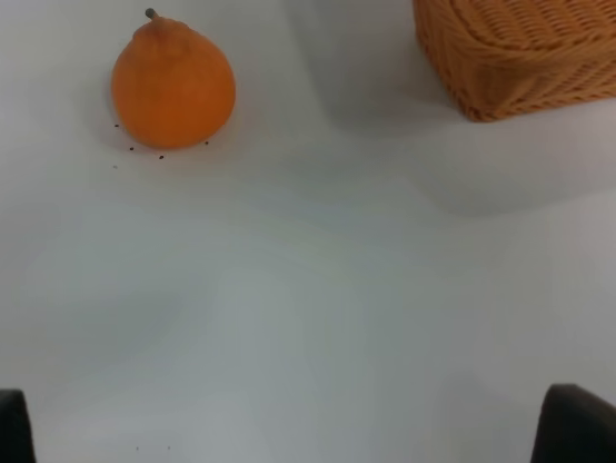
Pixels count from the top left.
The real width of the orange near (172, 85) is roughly 3 inches.
